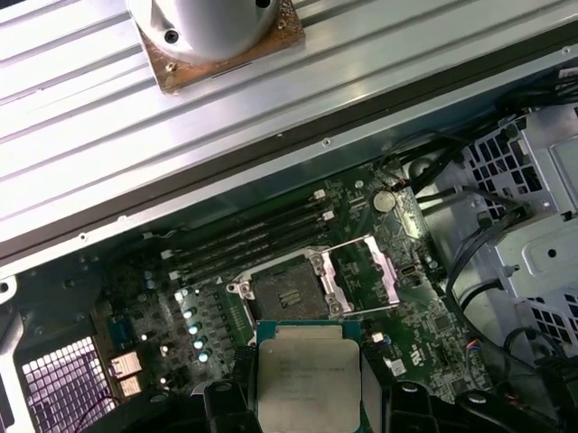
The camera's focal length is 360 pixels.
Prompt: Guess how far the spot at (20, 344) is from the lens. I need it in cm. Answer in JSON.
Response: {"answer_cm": 20.7}

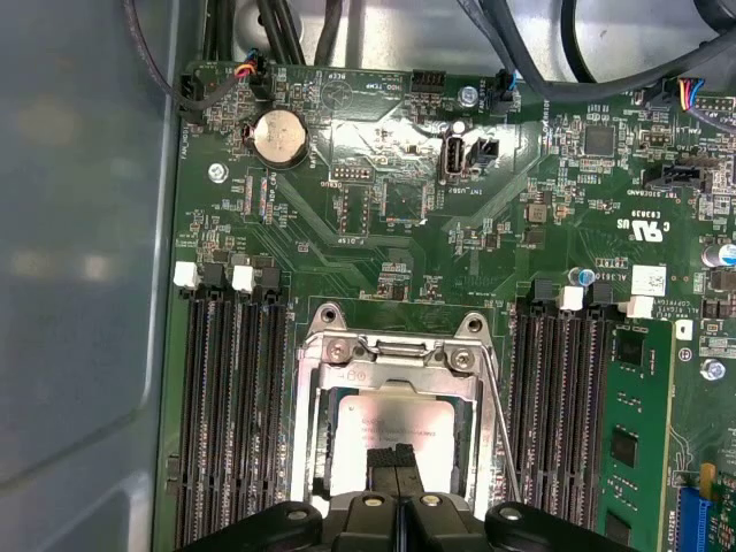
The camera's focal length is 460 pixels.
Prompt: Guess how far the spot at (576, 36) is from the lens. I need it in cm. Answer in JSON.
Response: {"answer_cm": 18.8}

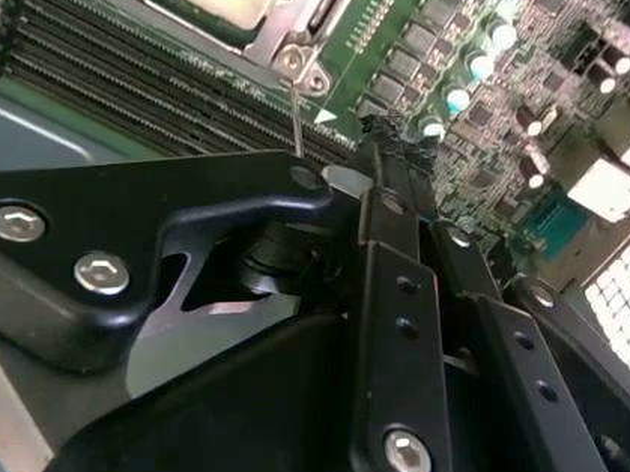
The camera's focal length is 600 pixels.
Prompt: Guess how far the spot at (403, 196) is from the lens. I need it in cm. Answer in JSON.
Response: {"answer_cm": 12.9}

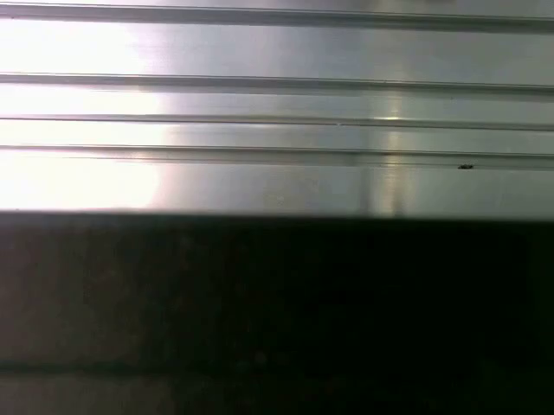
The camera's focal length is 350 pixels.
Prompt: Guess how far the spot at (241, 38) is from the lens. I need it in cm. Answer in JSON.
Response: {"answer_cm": 19.4}

